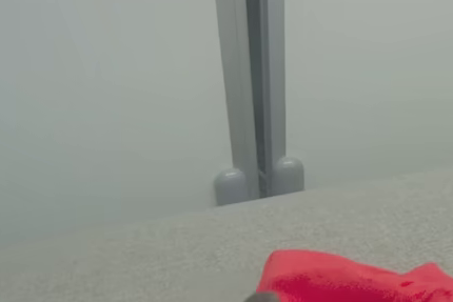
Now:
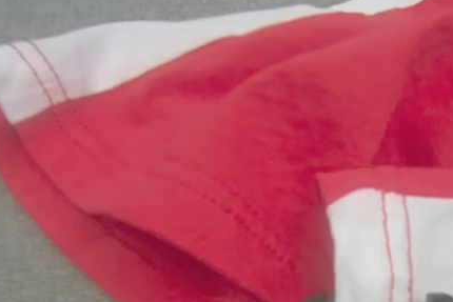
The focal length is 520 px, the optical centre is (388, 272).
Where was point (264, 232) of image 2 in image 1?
out of view
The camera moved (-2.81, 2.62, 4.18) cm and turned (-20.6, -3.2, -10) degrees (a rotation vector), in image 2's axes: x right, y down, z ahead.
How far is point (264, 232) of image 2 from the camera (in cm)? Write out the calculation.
In image 1: out of view, so can't triangulate
Estimated depth ≈ 12.4 cm
